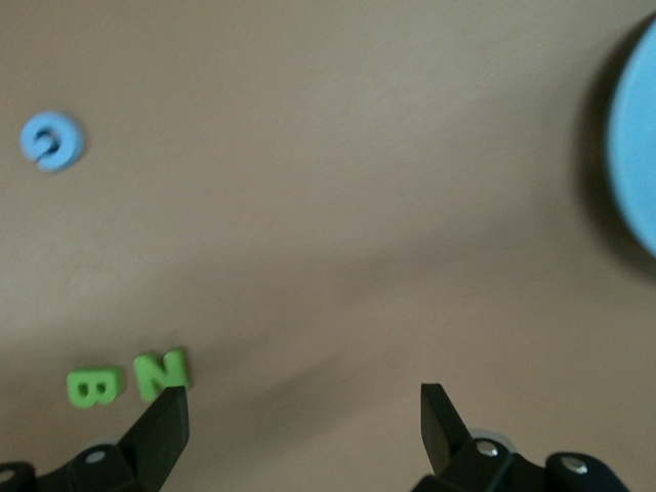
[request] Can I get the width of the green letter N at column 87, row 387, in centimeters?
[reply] 2.4
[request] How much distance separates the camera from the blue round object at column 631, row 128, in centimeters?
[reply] 24.9
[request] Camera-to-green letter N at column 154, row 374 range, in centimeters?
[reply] 26.1
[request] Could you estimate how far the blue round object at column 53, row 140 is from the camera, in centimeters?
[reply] 24.1
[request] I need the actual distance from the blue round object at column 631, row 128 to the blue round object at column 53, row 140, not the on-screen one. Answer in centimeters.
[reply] 36.2
